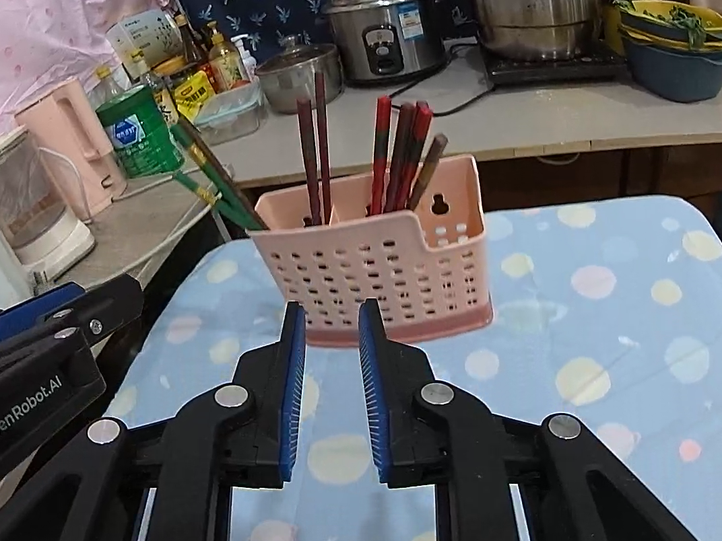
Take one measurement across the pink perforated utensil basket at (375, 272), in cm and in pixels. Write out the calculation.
Real span ~ 17.9 cm
Edges: (274, 280), (485, 240)
Span in the image = sqrt((485 - 274)**2 + (280 - 240)**2) = 215 px
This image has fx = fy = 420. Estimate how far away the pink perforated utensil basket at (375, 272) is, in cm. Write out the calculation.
Distance from the camera = focal length * real span / span in the image = 420 * 17.9 / 215 = 35.0 cm
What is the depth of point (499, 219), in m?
0.470
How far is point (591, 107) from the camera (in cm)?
57.4
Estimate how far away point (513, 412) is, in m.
0.276
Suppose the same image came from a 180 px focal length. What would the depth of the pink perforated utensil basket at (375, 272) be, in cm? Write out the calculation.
Distance from the camera = focal length * real span / span in the image = 180 * 17.9 / 215 = 15.0 cm
